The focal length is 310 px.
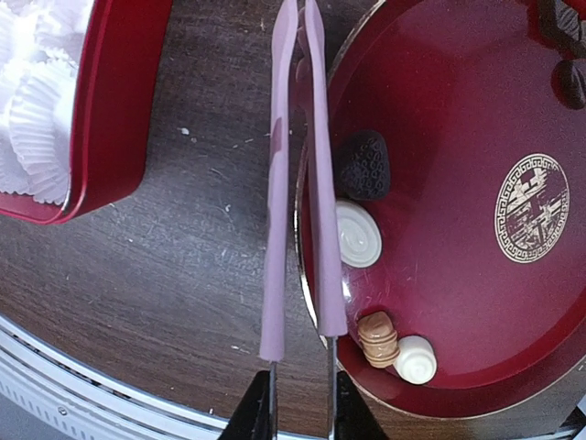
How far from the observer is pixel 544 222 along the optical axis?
157 millimetres

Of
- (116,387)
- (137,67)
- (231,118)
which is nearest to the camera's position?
(137,67)

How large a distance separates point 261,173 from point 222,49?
6.6 cm

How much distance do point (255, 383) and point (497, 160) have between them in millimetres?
164

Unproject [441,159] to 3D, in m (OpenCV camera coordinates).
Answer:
(0.076, -0.031, 0.150)

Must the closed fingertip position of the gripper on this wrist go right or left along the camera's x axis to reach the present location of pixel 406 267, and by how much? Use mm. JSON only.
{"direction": "right", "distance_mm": 58}

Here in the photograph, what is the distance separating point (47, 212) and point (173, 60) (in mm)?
95

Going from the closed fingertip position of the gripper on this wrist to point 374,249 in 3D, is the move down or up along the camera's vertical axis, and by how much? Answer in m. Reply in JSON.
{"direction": "up", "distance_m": 0.039}

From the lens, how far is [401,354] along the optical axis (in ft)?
0.546

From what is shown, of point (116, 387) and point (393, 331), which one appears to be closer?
point (393, 331)

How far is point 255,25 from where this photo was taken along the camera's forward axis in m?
0.133

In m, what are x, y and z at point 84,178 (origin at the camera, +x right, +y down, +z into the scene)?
(-0.079, -0.015, 0.097)

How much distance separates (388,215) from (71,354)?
0.246 metres

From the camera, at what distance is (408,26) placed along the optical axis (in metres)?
0.130

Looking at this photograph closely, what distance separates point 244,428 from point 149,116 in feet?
0.469

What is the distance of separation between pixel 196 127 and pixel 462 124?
13.9 cm

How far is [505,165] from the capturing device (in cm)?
14.9

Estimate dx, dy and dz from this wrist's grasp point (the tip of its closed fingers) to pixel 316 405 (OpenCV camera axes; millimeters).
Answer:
(12, 77, 99)

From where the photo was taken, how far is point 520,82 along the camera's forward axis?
0.449ft

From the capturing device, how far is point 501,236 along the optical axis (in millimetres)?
160

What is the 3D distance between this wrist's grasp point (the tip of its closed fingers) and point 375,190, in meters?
0.088

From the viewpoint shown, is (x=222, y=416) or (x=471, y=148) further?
(x=222, y=416)

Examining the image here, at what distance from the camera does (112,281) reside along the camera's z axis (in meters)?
0.164

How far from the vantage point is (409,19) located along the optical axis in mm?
129

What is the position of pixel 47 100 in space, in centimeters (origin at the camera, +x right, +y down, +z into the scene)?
(-13.2, -6.2, 11.8)

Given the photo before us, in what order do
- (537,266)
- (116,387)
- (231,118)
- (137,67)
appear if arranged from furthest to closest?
(116,387), (537,266), (231,118), (137,67)

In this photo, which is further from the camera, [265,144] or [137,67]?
[265,144]
